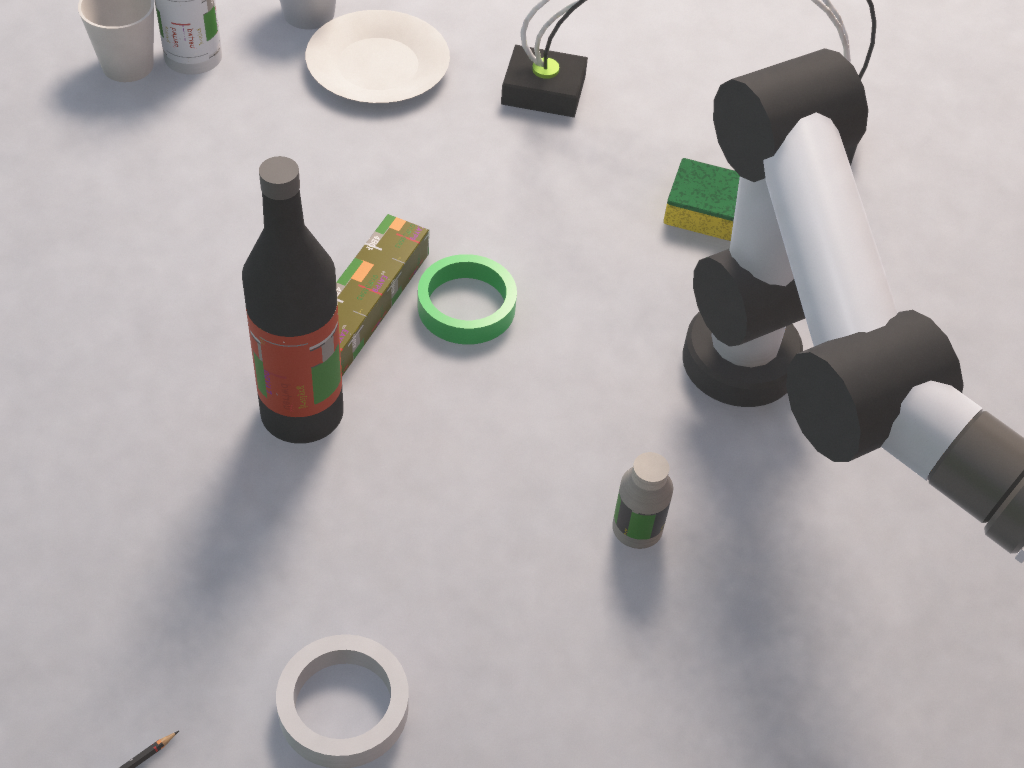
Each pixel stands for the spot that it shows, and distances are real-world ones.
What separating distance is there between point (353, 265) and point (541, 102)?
33.2 cm

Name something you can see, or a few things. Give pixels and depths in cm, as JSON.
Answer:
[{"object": "box", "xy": [377, 281], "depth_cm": 137.9}, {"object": "bottle", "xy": [643, 502], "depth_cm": 120.2}]

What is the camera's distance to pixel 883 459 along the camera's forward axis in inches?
52.29

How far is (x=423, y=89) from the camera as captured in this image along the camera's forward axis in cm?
158.5

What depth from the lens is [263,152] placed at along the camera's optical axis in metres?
1.53

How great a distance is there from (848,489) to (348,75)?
723 millimetres

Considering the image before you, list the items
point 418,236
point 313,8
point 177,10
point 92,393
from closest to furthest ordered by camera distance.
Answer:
point 92,393, point 418,236, point 177,10, point 313,8

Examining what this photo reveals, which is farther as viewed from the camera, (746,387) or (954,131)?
(954,131)

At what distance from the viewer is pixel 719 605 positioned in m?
1.22

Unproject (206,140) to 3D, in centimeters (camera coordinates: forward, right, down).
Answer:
(153.9, -32.6, -26.0)

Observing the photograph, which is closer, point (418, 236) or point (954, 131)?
point (418, 236)

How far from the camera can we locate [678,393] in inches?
53.64

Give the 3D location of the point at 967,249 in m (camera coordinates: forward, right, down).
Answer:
(1.502, 0.474, -0.140)

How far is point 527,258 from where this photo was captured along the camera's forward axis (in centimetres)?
145.9

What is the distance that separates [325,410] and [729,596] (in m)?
0.39

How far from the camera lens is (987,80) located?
1.67 meters

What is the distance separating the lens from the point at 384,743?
1.11 meters

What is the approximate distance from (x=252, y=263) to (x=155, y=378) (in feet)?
0.79
